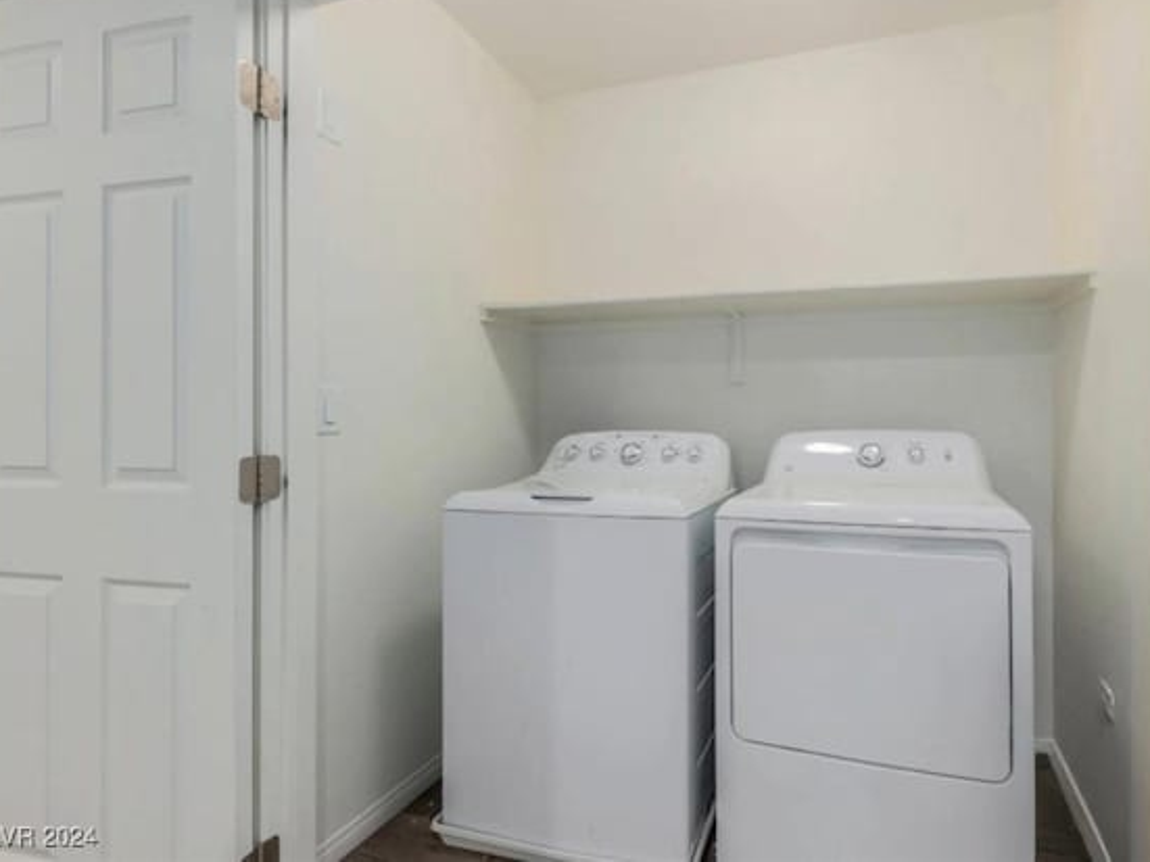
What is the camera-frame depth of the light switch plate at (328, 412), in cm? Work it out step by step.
Edge pixels: (329, 387), (329, 436)
Actual size across the line of sight ≈ 12.0 cm
Apparent size = 436 - 387 = 49 px
Focal length ≈ 630 px
Distance from the camera = focal length × actual size / apparent size = 630 × 12.0 / 49 = 154.3 cm
